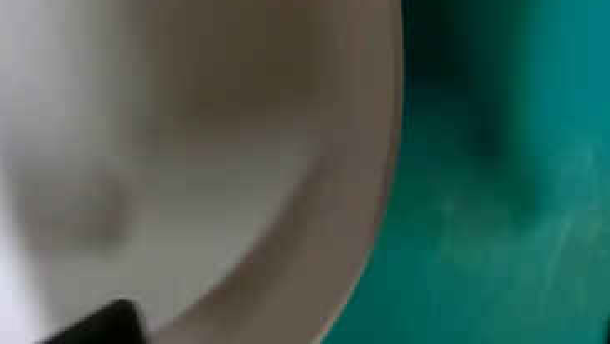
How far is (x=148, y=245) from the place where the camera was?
11.6 cm

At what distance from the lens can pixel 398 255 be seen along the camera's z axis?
0.12 meters

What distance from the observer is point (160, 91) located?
3.96 inches

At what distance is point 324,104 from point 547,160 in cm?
4.5

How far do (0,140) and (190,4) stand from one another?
0.04m

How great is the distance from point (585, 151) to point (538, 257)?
0.03m

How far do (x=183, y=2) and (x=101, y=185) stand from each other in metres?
0.04

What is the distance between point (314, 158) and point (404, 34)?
0.094ft

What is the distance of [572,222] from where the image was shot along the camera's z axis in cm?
10.8

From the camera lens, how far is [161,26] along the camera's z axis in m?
0.10

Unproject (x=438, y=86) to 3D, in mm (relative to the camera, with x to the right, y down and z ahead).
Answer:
(25, -16, 98)

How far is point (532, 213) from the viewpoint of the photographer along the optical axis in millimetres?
108

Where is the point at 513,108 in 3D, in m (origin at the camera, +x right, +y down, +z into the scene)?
(0.039, -0.012, 0.098)

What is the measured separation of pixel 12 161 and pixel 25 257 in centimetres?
2.2

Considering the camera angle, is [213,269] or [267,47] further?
[213,269]

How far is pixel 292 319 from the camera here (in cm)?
11.2

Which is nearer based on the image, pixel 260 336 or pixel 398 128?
pixel 398 128

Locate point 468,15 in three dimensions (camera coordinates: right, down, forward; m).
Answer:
(0.029, -0.027, 0.091)

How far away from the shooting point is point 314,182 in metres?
0.11

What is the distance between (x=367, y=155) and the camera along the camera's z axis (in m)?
0.10

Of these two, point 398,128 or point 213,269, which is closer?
point 398,128
